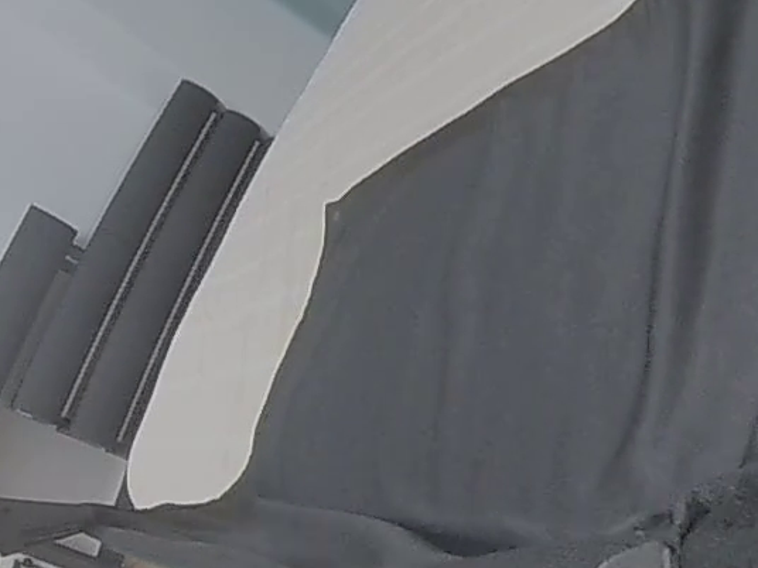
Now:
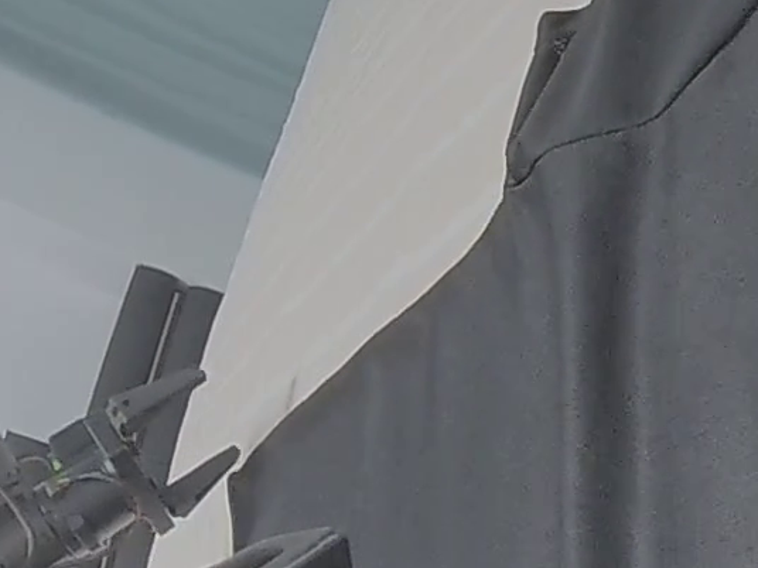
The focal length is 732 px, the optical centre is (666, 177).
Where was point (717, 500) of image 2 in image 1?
out of view
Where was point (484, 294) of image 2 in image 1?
[621, 46]
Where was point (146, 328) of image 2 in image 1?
[180, 139]
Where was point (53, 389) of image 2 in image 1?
[80, 179]
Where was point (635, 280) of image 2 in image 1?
[742, 28]
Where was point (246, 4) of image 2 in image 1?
out of view
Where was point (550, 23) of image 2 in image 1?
out of view
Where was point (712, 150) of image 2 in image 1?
out of view
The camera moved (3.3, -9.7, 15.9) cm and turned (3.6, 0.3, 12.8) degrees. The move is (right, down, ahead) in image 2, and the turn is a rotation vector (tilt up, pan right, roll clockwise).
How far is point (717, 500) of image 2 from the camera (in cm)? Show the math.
Same point in image 1: out of view, so can't triangulate
Depth ≈ 17.8 cm
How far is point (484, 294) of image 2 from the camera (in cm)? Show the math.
Same point in image 1: (621, 46)
Lens distortion: small
With the camera's turn undone = (621, 46) rotated by (-3.6, -0.3, -12.8) degrees = (595, 106)
Disparity in y = 106 - 294 = -188 px
Pixels from centre = 106 - 177 = -71 px
Depth = (focal length · move down - pixels from centre · move ahead) / disparity = (732 · (-9.7) - (-71) · 15.9) / (-188) = (-7100.4 - (-1128.9)) / (-188) = -5971.5 / (-188) = 31.8 cm
